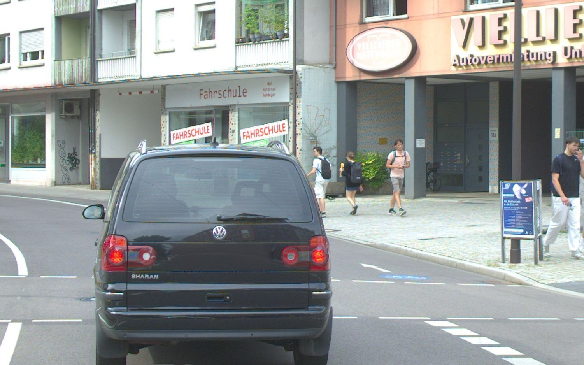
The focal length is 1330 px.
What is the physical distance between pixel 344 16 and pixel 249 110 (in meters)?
4.52

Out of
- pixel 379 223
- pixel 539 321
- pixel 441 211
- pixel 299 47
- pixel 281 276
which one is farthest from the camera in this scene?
pixel 299 47

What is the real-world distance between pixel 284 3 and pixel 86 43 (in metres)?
12.7

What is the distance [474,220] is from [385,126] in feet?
39.2

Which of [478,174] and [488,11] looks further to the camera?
[478,174]

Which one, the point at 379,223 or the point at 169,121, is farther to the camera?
the point at 169,121

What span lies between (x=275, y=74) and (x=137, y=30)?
38.9 ft

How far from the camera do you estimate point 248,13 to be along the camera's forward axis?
1704 inches

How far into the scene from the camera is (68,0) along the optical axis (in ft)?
174

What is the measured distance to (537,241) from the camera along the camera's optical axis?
20.2 metres

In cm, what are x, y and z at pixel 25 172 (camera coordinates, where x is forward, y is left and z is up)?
(5643, 1123, 43)

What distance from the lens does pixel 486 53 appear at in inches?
1438

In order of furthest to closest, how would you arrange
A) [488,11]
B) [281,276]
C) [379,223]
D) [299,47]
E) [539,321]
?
1. [299,47]
2. [488,11]
3. [379,223]
4. [539,321]
5. [281,276]

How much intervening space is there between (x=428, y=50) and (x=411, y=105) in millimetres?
5014

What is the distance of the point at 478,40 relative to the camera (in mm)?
36708

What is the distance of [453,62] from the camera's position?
37.6 meters

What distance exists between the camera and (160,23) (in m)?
47.6

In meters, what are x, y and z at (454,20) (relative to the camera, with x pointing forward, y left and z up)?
(37.53, -4.58, 4.54)

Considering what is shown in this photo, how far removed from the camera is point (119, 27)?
167ft

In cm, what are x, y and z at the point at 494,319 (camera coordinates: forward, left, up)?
(1416, -215, -145)

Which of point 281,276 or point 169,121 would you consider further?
point 169,121

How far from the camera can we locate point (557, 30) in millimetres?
34505

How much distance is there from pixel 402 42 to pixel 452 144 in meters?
5.47
